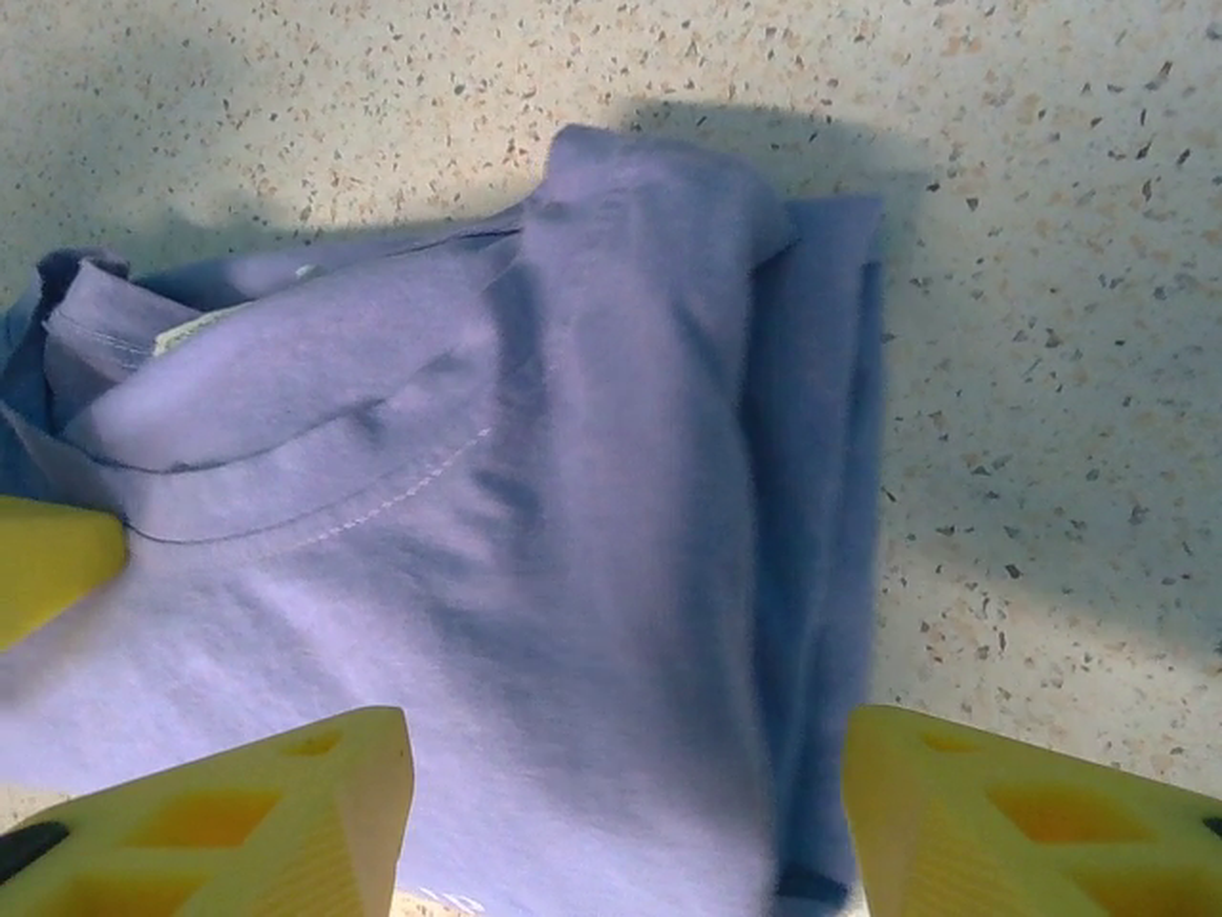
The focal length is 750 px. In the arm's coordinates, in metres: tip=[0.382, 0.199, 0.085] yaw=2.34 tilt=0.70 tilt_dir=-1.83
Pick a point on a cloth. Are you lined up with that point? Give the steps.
Cloth: pixel (520, 478)
Spot straight below the gripper: (712, 694)
Offset right in the picture: about -0.036 m
Offset up in the picture: about 0.038 m
Picture right, in the arm's axes = (cos(yaw), sin(yaw)) = (cos(2.34), sin(2.34)) = (-0.696, 0.718)
Picture up, in the arm's axes = (-sin(yaw), cos(yaw)) = (-0.718, -0.696)
Move = offset right * picture right + offset up * picture up = -0.036 * (-0.696, 0.718) + 0.038 * (-0.718, -0.696) = (-0.002, -0.052) m
New position = tip + move = (0.382, 0.199) + (-0.002, -0.052) = (0.380, 0.147) m
Length of the move = sqrt((-0.002)^2 + (-0.052)^2) = 0.052 m
Lined up (within 0.02 m)? 0.052 >= 0.02, so no
